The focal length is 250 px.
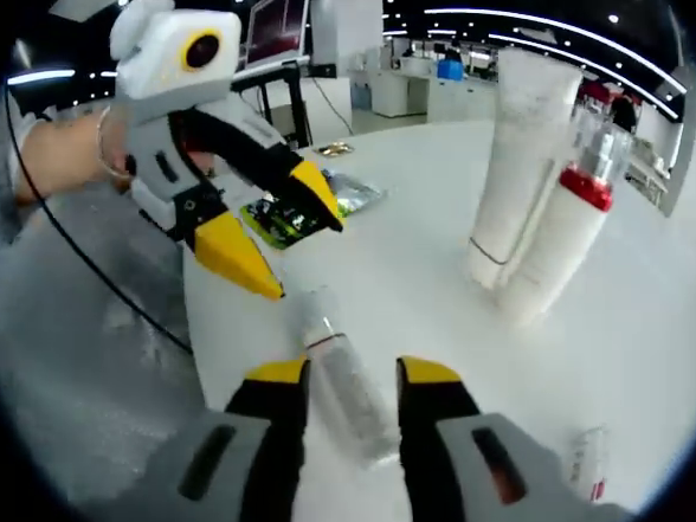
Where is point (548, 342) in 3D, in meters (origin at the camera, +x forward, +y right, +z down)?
(0.148, 0.166, 0.071)

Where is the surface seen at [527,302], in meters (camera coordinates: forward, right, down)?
(0.144, 0.129, 0.032)

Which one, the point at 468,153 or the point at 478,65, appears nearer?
the point at 468,153

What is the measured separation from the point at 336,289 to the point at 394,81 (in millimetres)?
3787

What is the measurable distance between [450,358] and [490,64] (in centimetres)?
601.0

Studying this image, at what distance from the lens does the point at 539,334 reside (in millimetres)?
155

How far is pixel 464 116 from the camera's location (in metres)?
2.128

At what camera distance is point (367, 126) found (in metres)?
2.887

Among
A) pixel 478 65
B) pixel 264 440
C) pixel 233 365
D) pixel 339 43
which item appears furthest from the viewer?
pixel 478 65

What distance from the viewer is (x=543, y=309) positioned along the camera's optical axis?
140 mm

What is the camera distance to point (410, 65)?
2.496 metres

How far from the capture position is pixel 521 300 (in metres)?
0.149

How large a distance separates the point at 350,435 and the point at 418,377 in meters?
0.075

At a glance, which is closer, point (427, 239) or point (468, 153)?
point (427, 239)

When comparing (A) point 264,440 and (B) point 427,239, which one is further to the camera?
(B) point 427,239

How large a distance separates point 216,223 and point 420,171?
0.331m

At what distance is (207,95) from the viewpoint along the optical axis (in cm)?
11.5

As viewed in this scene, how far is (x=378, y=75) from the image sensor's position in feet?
9.676

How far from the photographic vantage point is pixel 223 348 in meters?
0.167

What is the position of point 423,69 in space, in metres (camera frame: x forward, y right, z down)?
(2.444, 0.996, -2.528)

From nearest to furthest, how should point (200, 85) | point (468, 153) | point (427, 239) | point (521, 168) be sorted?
point (200, 85) → point (521, 168) → point (427, 239) → point (468, 153)

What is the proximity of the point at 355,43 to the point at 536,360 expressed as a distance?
4894 millimetres

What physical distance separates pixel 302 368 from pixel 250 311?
115mm
